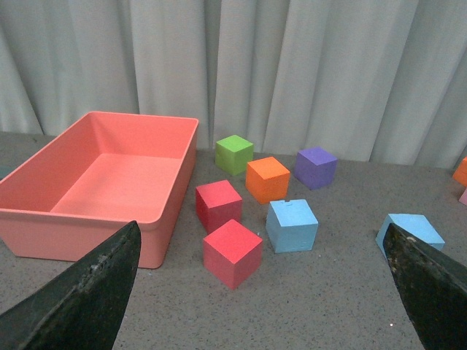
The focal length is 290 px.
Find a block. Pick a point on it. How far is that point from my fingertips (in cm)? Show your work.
Where the fingertips would meet: at (262, 232), depth ≈ 10.2 cm
Block: at (232, 249), depth ≈ 38.7 cm
Forward = object depth − fingertip depth = 38.7 − 10.2 = 28.5 cm
Right of the fingertips ≈ -1.1 cm
Down from the fingertips ≈ 7.5 cm
Distance = √(forward² + right² + down²) = √(28.5² + (-1.1)² + 7.5²) = 29.5 cm
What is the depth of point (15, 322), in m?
0.058
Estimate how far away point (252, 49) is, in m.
0.601
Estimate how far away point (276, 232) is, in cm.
44.8
